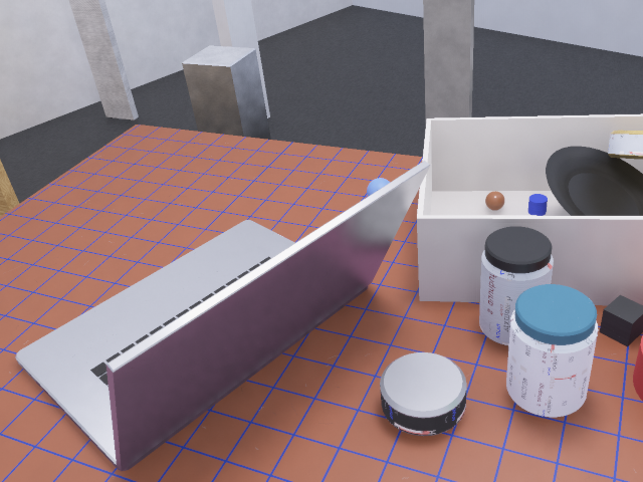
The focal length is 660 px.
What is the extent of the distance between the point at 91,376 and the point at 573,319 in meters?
0.508

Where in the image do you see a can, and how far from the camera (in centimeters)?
(423, 394), 62.7 centimeters

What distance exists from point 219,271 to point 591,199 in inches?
19.10

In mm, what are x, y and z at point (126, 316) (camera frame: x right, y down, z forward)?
(-238, 92, 811)

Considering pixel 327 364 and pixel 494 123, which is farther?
pixel 494 123

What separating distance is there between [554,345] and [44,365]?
55.2cm

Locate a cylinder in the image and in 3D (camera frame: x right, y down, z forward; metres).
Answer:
(538, 205), at (0.299, -0.049, 0.896)

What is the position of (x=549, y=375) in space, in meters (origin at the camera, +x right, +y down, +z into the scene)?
(0.208, 0.123, 0.592)

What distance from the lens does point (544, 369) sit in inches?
23.23

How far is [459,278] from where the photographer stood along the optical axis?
0.762m

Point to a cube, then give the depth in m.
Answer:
(623,320), 0.681 m

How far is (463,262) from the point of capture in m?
0.748

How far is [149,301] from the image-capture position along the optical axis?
831mm

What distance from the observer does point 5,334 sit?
82.8 centimetres

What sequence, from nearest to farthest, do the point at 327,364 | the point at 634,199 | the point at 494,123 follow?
the point at 327,364 → the point at 634,199 → the point at 494,123

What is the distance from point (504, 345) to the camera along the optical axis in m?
0.714

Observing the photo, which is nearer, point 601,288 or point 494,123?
point 601,288

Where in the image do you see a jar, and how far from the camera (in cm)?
(551, 349), 57.6 cm

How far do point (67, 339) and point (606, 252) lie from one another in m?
0.625

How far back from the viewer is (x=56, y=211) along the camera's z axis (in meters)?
1.070

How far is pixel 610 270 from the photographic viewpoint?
0.719 metres
